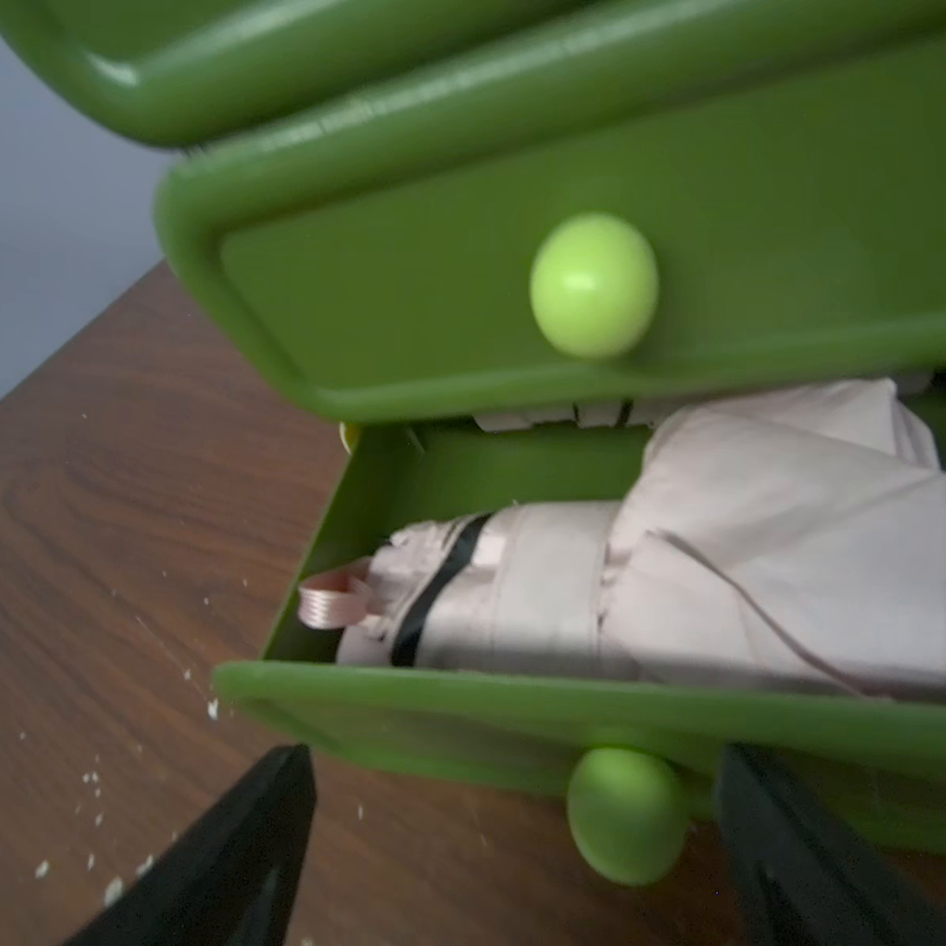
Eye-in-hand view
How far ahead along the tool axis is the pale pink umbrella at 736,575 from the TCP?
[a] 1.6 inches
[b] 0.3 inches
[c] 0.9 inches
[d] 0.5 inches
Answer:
[c]
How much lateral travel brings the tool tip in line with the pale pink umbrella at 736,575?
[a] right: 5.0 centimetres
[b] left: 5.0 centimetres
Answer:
[a]
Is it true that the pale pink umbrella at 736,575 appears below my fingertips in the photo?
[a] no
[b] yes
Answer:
[a]
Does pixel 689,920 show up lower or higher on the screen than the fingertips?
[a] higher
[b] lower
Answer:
[b]
